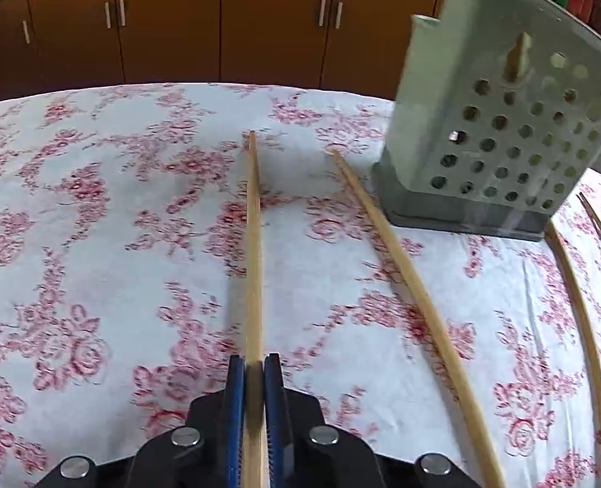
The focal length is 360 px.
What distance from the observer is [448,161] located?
17.4cm

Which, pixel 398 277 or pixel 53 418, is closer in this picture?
pixel 53 418

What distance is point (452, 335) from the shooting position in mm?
153

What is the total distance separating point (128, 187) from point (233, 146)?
0.237 ft

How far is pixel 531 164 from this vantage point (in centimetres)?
17.0

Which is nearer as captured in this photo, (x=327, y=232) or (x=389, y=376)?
(x=389, y=376)

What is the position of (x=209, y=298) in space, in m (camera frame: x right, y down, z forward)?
(-0.038, 0.023, 0.147)

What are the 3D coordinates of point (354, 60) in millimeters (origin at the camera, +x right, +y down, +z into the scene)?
(223, -696, 1235)

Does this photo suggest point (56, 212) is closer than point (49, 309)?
No

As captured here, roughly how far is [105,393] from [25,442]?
0.131 ft

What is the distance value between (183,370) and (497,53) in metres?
0.183

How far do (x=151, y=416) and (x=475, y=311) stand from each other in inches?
6.09

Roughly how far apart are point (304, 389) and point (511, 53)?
0.542 feet

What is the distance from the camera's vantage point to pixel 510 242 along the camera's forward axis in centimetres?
20.9

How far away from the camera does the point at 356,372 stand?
0.134 m

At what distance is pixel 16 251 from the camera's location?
0.475ft

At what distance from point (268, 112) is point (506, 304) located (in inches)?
8.14

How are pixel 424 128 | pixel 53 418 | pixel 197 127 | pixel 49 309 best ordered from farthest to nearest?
pixel 197 127
pixel 424 128
pixel 49 309
pixel 53 418

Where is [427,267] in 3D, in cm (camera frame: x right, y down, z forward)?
(6.7, 1.1, 18.0)

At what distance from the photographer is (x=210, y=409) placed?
0.084 metres

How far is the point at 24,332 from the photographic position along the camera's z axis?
4.63 inches

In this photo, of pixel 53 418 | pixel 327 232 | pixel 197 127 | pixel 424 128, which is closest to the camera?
pixel 53 418

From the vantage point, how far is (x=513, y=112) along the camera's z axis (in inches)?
5.70
